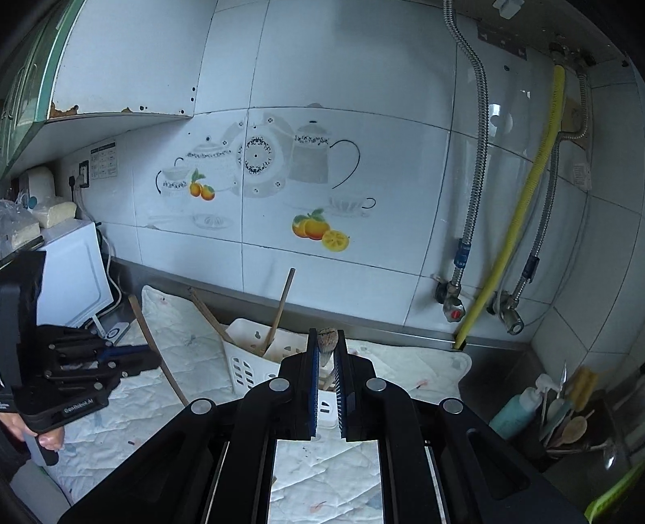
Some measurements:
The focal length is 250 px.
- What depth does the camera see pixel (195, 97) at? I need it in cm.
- Roughly 35.7 centimeters from the viewpoint.
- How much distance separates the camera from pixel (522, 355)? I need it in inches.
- About 15.3 inches.
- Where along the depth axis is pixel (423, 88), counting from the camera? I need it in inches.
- The depth is 11.5 inches.
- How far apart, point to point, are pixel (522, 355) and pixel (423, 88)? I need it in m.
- roughly 0.556 meters
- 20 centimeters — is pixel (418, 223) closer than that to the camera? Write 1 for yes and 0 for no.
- 0
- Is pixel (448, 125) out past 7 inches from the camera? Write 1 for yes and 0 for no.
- 1
